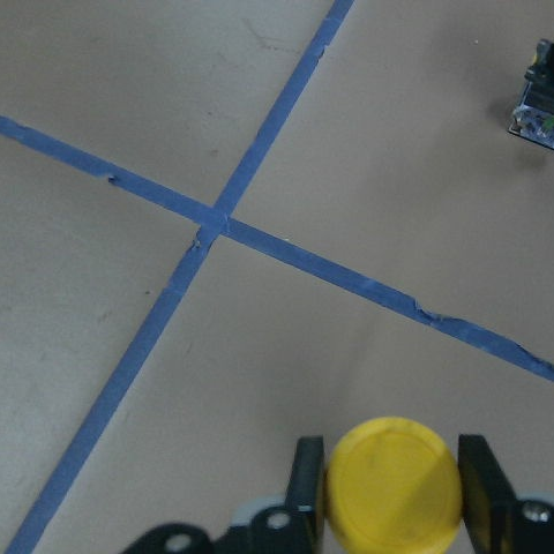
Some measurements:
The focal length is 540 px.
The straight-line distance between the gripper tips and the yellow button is 13 mm.
